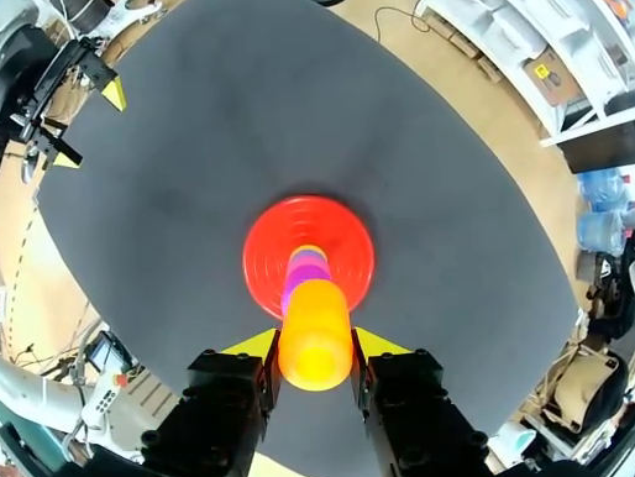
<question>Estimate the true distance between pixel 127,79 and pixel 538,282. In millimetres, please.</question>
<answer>863 mm.</answer>
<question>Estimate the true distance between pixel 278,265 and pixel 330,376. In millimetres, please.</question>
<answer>246 mm.</answer>
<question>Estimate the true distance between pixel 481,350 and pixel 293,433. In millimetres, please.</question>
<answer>355 mm.</answer>
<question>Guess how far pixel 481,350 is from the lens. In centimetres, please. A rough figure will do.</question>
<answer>36 cm.</answer>
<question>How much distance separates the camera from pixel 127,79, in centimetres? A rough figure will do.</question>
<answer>32 cm.</answer>
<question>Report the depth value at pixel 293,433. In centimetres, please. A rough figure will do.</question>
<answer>36 cm.</answer>
